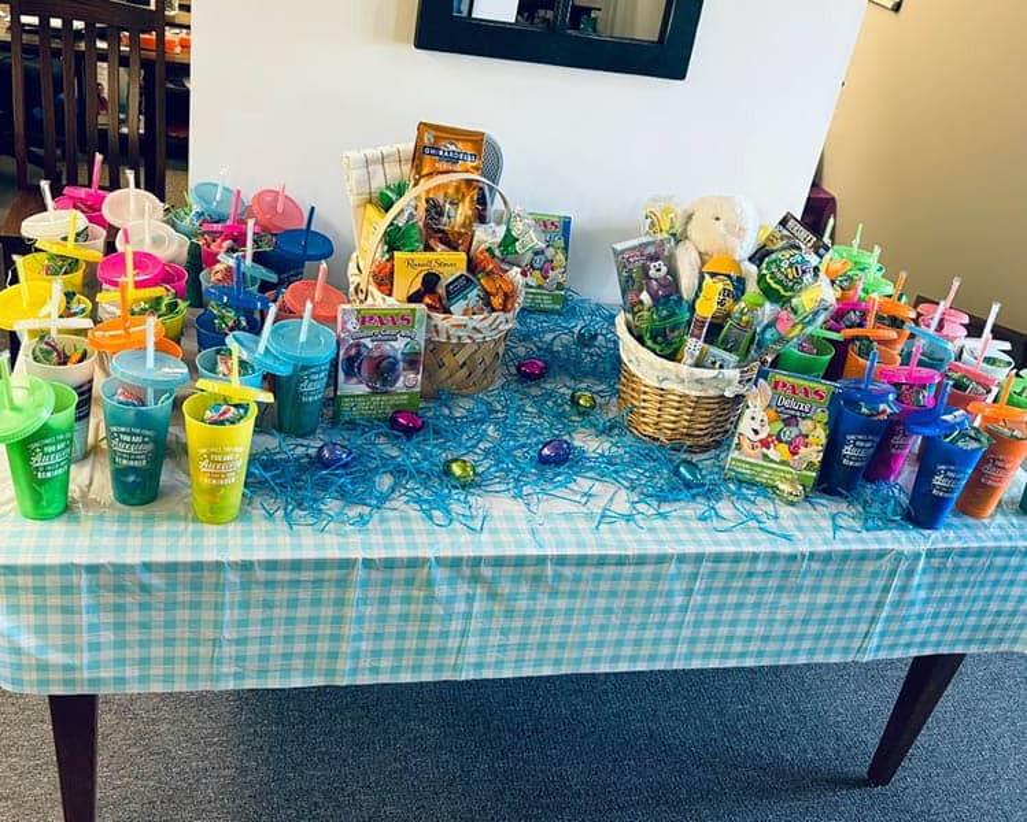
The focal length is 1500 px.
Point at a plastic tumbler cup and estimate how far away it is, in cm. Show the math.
Position in the image: (45, 459)
Opposite edges: (30, 518), (65, 385)
Size in the image = √((65 − 30)² + (518 − 385)²) = 138 px
Real size ≈ 16.5 cm
Distance = focal length × real size / size in the image = 1500 × 16.5 / 138 = 179.3 cm
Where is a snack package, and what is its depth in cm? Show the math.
Position in the image: (451, 197)
Opposite edges: (447, 126), (447, 250)
Size in the image = 250 − 126 = 124 px
Real size ≈ 18.3 cm
Distance = focal length × real size / size in the image = 1500 × 18.3 / 124 = 221.4 cm
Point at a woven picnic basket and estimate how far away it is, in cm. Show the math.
Position in the image: (447, 333)
Opposite edges: (365, 150), (483, 388)
Size in the image = √((483 − 365)² + (388 − 150)²) = 266 px
Real size ≈ 39.0 cm
Distance = focal length × real size / size in the image = 1500 × 39.0 / 266 = 219.9 cm
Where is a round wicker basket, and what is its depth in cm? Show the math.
Position in the image: (679, 396)
Opposite edges: (621, 373), (736, 419)
Size in the image = √((736 − 621)² + (419 − 373)²) = 124 px
Real size ≈ 17.8 cm
Distance = focal length × real size / size in the image = 1500 × 17.8 / 124 = 215.3 cm
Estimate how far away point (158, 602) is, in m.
1.859
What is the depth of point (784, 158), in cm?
259.3
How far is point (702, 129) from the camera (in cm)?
253.7
